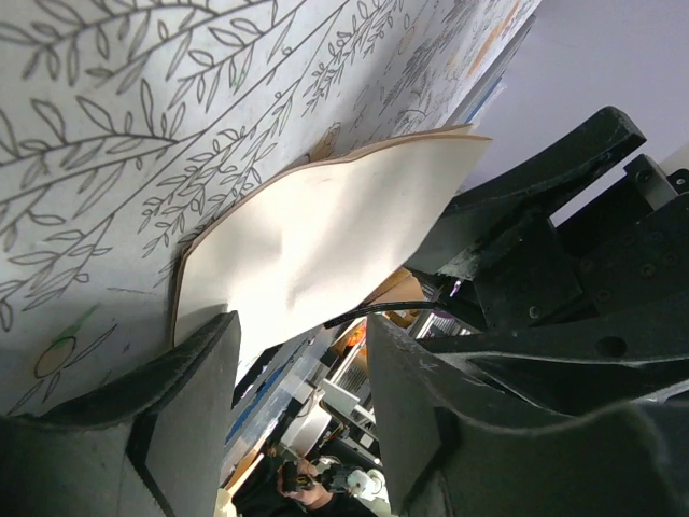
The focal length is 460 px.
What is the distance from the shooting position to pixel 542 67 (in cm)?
59.6

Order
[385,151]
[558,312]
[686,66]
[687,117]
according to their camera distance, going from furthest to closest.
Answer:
1. [687,117]
2. [686,66]
3. [558,312]
4. [385,151]

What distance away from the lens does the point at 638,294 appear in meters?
0.182

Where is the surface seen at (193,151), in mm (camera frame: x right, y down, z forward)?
(-25, -18, 76)

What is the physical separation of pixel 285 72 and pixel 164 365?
64 millimetres

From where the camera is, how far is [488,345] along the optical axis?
170 mm

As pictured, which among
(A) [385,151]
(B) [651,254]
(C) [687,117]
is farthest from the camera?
(C) [687,117]

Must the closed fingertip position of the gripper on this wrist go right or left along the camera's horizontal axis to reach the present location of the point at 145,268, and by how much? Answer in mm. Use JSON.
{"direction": "left", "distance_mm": 22}

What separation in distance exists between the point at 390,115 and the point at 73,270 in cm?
15.0

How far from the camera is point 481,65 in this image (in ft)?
1.198

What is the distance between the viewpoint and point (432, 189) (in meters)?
0.180

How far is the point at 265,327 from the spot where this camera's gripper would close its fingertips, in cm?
3.6

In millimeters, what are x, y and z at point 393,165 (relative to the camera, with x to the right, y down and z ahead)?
(16, -31, 156)

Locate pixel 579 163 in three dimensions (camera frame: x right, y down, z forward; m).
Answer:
(0.095, -0.039, 0.197)

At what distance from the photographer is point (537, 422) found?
0.212 ft

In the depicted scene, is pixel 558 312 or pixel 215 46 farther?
pixel 558 312

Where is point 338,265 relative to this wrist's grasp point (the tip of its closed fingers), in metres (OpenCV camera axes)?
(0.012, -0.018, 0.037)

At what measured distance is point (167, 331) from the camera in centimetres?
11.2

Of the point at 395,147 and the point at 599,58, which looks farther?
the point at 599,58

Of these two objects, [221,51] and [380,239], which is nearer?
[221,51]

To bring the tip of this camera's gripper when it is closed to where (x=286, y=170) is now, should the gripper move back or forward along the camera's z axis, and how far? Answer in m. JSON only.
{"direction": "back", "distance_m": 0.028}

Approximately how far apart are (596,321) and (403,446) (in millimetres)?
105

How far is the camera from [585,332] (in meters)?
0.164

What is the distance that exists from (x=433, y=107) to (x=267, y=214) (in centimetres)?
18.6

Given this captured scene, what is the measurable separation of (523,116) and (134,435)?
0.687 meters

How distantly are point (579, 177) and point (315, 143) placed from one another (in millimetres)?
127

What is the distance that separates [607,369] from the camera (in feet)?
0.574
